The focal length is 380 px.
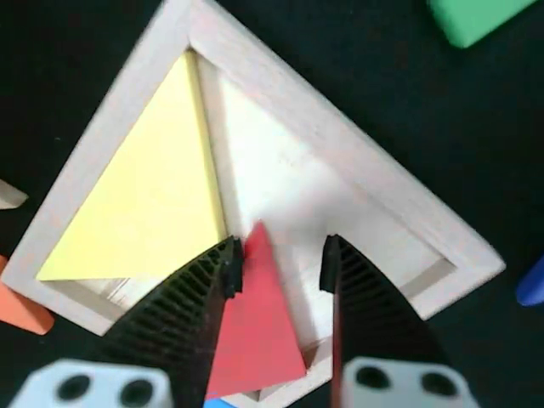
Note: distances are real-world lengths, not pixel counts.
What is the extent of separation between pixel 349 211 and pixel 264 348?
71 mm

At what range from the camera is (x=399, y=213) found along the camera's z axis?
12.1cm

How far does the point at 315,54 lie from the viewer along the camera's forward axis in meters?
0.103

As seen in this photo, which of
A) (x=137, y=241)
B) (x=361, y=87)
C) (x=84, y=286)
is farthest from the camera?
(x=84, y=286)

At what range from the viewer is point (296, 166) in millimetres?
119

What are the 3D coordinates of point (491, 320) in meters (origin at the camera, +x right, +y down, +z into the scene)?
(0.086, 0.047, 0.148)

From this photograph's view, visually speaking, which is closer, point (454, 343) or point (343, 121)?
point (343, 121)

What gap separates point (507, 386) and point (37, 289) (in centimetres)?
19.9

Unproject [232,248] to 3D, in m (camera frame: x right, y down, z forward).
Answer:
(-0.011, 0.016, 0.121)

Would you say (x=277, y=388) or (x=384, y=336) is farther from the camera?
(x=277, y=388)

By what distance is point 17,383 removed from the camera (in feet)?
0.624

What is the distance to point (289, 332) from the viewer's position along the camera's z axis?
0.502 feet

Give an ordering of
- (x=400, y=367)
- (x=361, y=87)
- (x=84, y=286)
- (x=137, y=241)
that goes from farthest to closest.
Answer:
1. (x=84, y=286)
2. (x=137, y=241)
3. (x=361, y=87)
4. (x=400, y=367)

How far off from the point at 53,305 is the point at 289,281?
0.302 feet

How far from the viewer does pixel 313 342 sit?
160 millimetres

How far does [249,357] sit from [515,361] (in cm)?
11.0

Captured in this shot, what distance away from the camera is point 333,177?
12.0cm

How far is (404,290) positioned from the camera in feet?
0.460

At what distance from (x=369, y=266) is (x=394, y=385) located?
39mm

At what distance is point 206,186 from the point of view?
118 millimetres

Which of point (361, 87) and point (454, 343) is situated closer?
point (361, 87)

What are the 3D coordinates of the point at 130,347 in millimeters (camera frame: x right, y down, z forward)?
(-30, 32, 84)

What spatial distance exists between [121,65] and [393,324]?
98 millimetres
